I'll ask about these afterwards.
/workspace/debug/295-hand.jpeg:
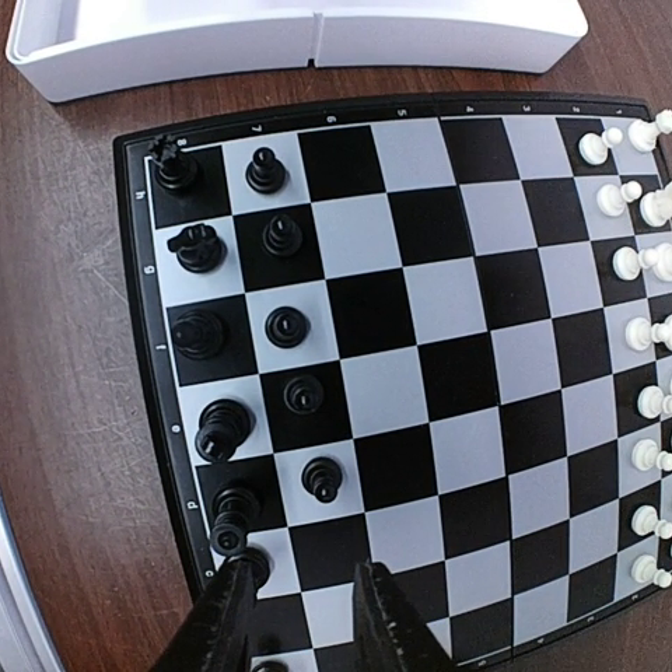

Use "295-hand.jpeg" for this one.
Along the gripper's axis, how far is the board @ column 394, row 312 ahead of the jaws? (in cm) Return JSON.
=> {"value_cm": 10.9}
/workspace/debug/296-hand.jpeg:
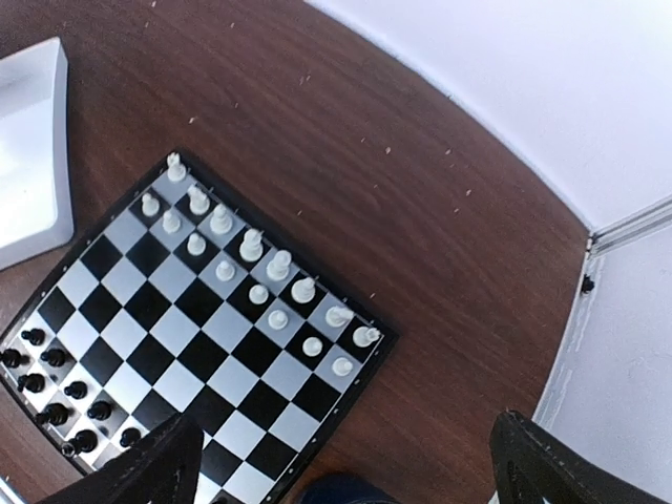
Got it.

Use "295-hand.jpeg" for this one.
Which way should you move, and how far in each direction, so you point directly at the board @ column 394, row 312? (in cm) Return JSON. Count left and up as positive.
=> {"left_cm": -3.7, "up_cm": 2.0}
